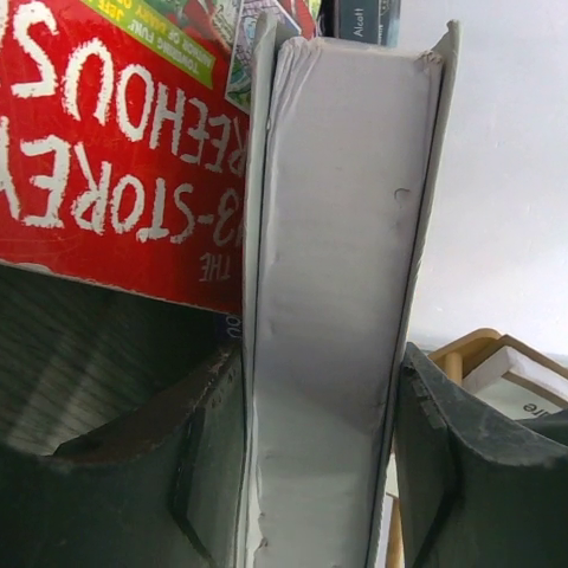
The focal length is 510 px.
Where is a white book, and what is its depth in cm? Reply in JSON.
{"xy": [347, 130], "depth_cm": 10.6}
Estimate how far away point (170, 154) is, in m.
0.124
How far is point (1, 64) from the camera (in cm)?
7.7
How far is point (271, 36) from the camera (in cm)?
10.2
